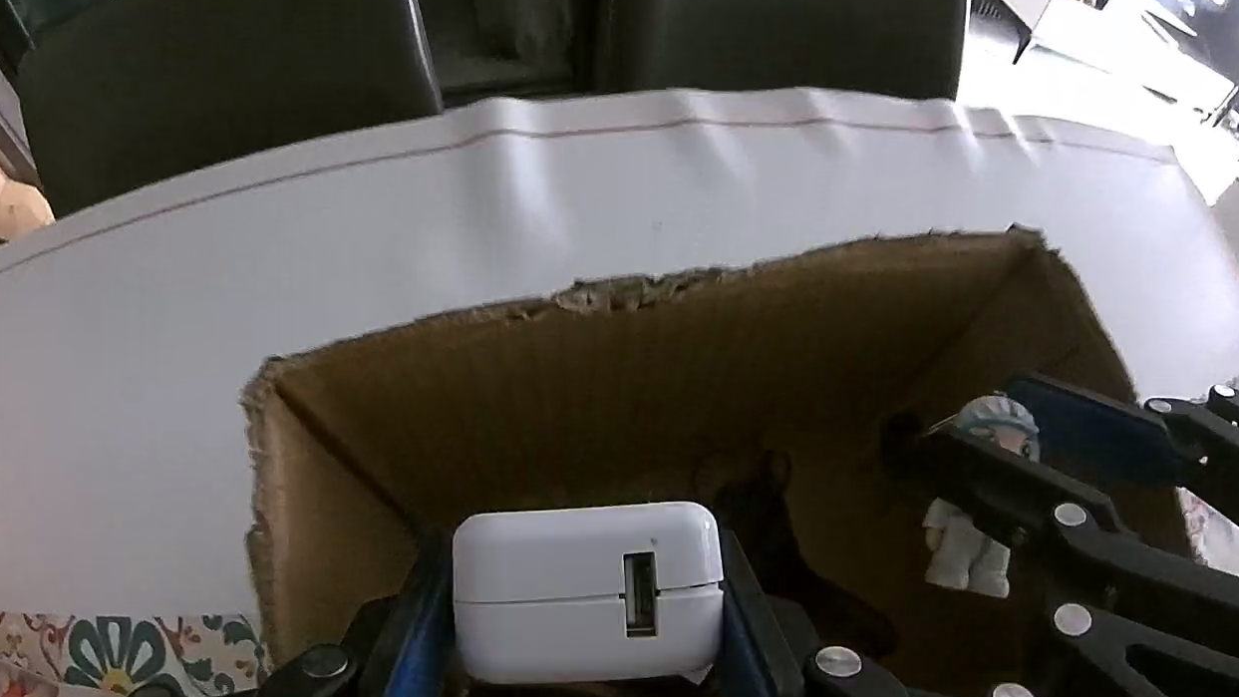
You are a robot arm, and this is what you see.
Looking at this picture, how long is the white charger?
Approximately 4.1 cm
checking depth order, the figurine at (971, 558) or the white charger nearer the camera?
The white charger
